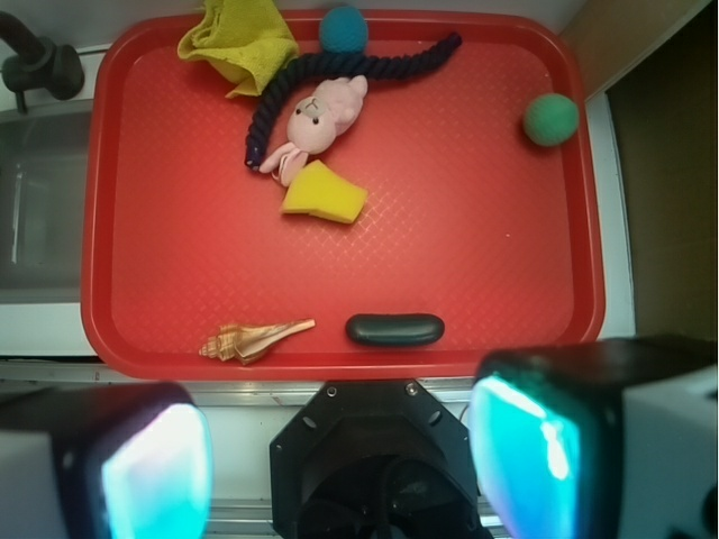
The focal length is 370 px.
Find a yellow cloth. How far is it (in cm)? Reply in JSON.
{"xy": [239, 39], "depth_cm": 27.5}
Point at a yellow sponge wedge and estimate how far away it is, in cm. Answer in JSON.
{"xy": [322, 195], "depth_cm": 27.5}
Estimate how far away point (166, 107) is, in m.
0.301
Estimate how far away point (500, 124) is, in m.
0.305
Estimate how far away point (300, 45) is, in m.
0.302
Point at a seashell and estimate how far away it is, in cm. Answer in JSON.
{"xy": [253, 340], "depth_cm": 26.9}
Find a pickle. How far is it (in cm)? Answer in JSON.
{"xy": [396, 328], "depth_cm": 26.8}
